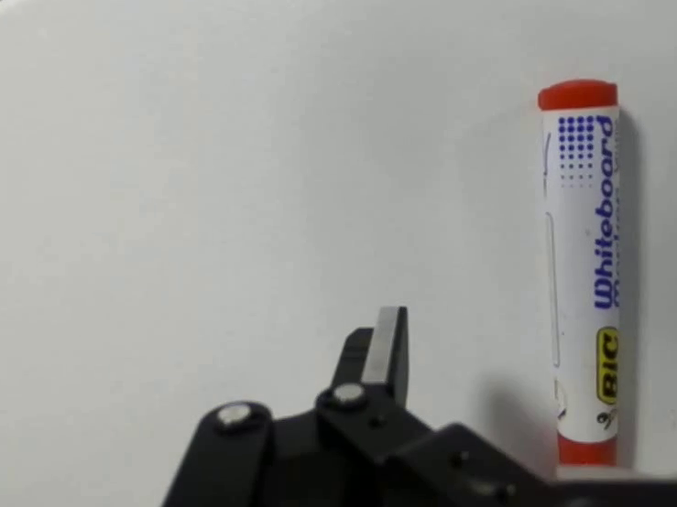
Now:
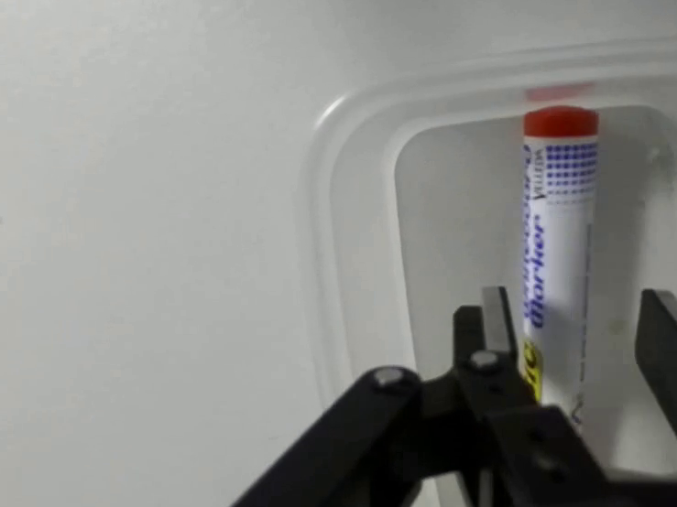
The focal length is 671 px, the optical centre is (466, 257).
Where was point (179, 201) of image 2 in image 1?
[92, 489]
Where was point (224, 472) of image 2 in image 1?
out of view
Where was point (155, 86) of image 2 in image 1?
[115, 399]
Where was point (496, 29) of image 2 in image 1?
hidden
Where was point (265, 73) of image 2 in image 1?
hidden
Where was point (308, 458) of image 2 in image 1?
on the gripper
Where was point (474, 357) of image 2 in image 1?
on the gripper
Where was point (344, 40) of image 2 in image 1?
hidden
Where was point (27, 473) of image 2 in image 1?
out of view
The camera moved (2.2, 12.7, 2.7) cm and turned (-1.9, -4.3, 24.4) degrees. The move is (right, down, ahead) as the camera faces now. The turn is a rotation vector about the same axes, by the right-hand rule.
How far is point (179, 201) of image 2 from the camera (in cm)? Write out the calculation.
Match in image 1: (92, 489)
Lens distortion: small
With the camera's turn undone = (92, 489) rotated by (1.9, 4.3, -24.4) degrees = (275, 575)
Shift in y = 575 − 201 = 374 px
Pixels from centre = 575 − 257 = 318 px
Depth = (focal length × move down − pixels from centre × move ahead) ÷ shift = (671 × 12.7 − 318 × 2.7) ÷ 374 = (8521.7 − 858.6) ÷ 374 = 7663.1 ÷ 374 = 20.5 cm
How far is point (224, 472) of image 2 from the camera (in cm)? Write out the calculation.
Match in image 1: out of view, so can't triangulate
Estimated depth ≈ 23.1 cm
